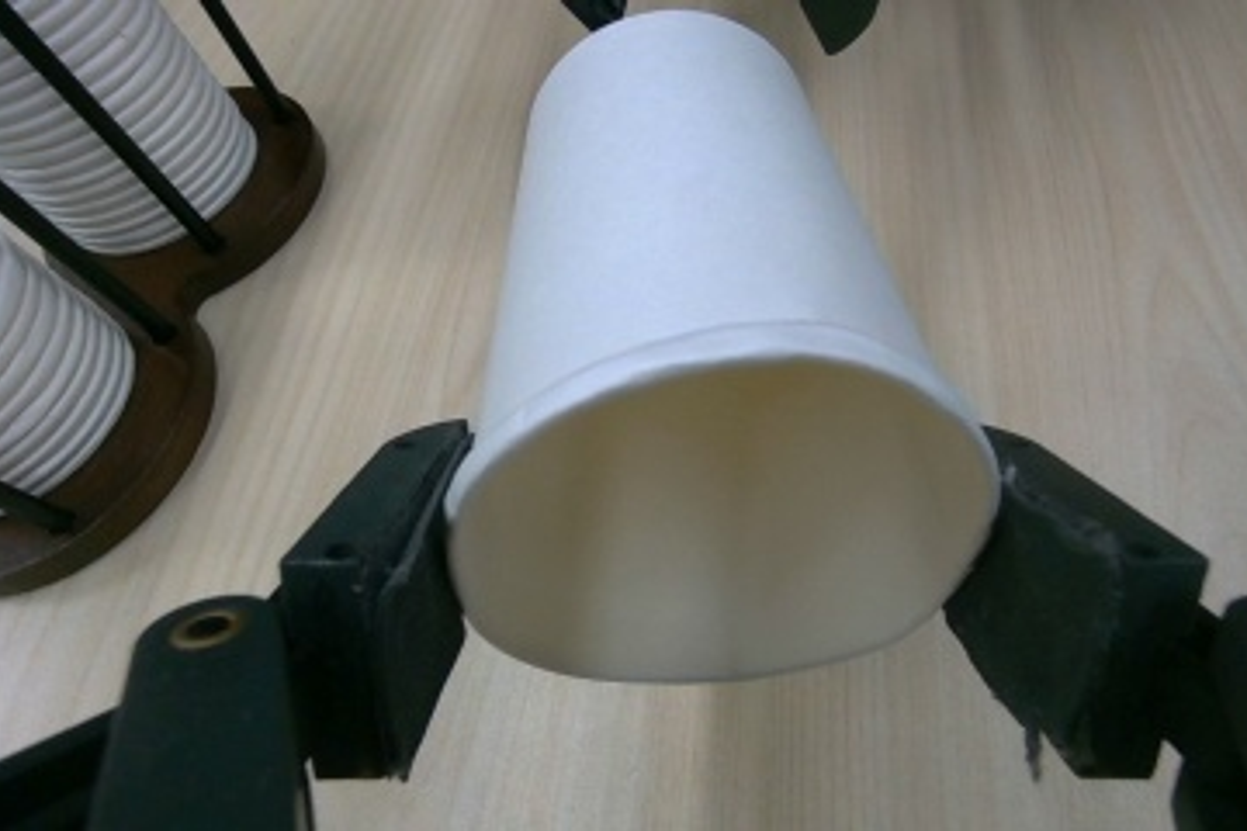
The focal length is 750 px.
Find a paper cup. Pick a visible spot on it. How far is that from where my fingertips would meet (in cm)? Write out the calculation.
Where the fingertips would meet: pixel (705, 465), depth ≈ 11.4 cm
Paper cup: pixel (725, 493), depth ≈ 7.4 cm
Ahead = object depth - fingertip depth = 7.4 - 11.4 = -4.0 cm
Right of the fingertips ≈ -0.1 cm
Down from the fingertips ≈ 0.0 cm
Straight-line distance = √(ahead² + right² + down²) = √((-4.0)² + (-0.1)² + 0.0²) = 4.0 cm
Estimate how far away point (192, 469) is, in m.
0.22
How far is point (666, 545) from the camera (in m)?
0.08
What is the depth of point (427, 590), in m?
0.07
